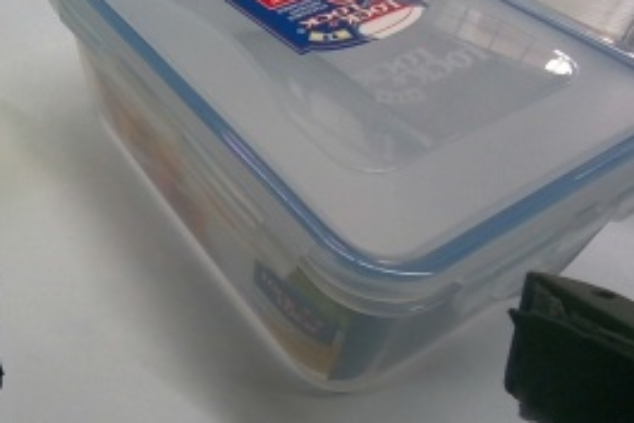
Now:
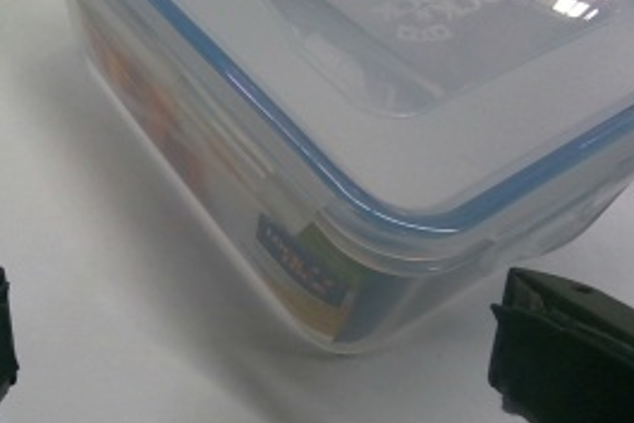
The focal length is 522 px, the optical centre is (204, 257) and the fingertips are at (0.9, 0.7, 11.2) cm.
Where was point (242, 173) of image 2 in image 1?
[237, 223]
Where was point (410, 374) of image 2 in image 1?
[402, 411]
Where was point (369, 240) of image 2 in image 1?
[350, 284]
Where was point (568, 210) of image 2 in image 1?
[532, 255]
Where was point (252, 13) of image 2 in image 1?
[247, 81]
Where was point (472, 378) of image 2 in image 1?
[462, 414]
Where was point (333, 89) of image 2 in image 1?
[317, 149]
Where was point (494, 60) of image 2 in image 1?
[463, 121]
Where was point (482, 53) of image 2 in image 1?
[452, 114]
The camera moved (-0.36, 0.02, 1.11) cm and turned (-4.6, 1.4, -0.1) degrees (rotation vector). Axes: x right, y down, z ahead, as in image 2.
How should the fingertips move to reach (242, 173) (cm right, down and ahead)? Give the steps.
In image 1: (237, 223)
Lens distortion: small
With the camera's turn undone = (237, 223) rotated by (4.6, -1.4, 0.1) degrees = (225, 181)
Parallax in x = 225 − 242 = -17 px
Pixels from centre = 225 − 204 = 21 px
Depth = (focal length × move right − pixels from centre × move ahead) / parallax = (522 × (-0.36) − 21 × 1.11) / (-17) = (-187.92 − 23.31) / (-17) = -211.23 / (-17) = 12.4 cm
Right of the camera = (x − centre x) × depth / focal length = (242 − 204) × 12.4 / 522 = 0.9 cm
Down from the camera = (y − centre y) × depth / focal length = (173 − 257) × 12.4 / 522 = -2.0 cm
Offset = (right, down, depth) − fingertips = (0.9, -2.0, 12.4) − (0.9, 0.7, 11.2) = (0.0, -2.7, 1.2) cm
Between the fingers? no
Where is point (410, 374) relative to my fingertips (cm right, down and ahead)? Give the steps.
In image 1: (402, 411)
Lens distortion: small
With the camera's turn undone = (402, 411) rotated by (4.6, -1.4, 0.1) degrees = (384, 366)
Parallax in x = 384 − 410 = -26 px
Pixels from centre = 384 − 204 = 180 px
Depth = (focal length × move right − pixels from centre × move ahead) / parallax = (522 × (-0.36) − 180 × 1.11) / (-26) = (-187.92 − 199.8) / (-26) = -387.72 / (-26) = 14.9 cm
Right of the camera = (x − centre x) × depth / focal length = (410 − 204) × 14.9 / 522 = 5.9 cm
Down from the camera = (y − centre y) × depth / focal length = (374 − 257) × 14.9 / 522 = 3.3 cm
Offset = (right, down, depth) − fingertips = (5.9, 3.3, 14.9) − (0.9, 0.7, 11.2) = (5.0, 2.6, 3.7) cm
Between the fingers? no
